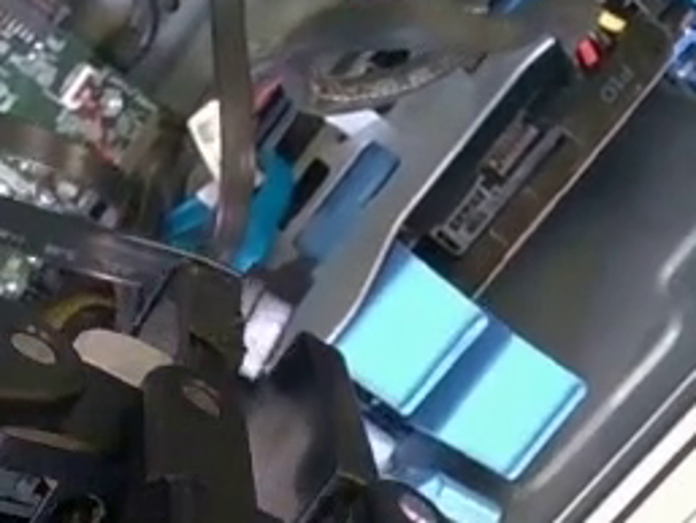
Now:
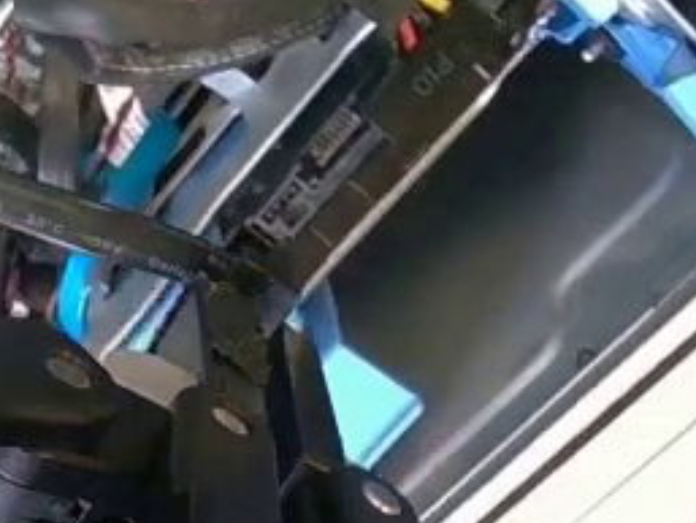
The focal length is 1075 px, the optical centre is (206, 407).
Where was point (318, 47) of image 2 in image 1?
[463, 77]
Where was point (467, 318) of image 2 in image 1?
[569, 317]
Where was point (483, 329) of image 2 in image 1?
[591, 323]
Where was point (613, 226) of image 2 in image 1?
out of view
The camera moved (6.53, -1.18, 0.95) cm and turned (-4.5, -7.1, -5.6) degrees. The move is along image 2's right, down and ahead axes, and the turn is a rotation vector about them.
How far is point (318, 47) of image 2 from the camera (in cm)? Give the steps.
Match in image 1: (463, 77)
Lens distortion: small
With the camera's turn undone = (463, 77) rotated by (4.5, 7.1, 5.6) degrees = (656, 2)
Disparity in x = 656 - 318 = 338 px
Pixels from centre = 656 - 206 = 450 px
Depth = (focal length * move right - pixels from centre * move ahead) / disparity = (1075 * 6.53 - 450 * 0.95) / 338 = (7019.75 - 427.5) / 338 = 6592.25 / 338 = 19.5 cm
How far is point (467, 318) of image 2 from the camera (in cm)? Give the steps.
Match in image 1: (569, 317)
Lens distortion: small
With the camera's turn undone = (569, 317) rotated by (4.5, 7.1, 5.6) degrees = (741, 269)
Disparity in x = 741 - 467 = 274 px
Pixels from centre = 741 - 206 = 535 px
Depth = (focal length * move right - pixels from centre * move ahead) / disparity = (1075 * 6.53 - 535 * 0.95) / 274 = (7019.75 - 508.25) / 274 = 6511.5 / 274 = 23.8 cm
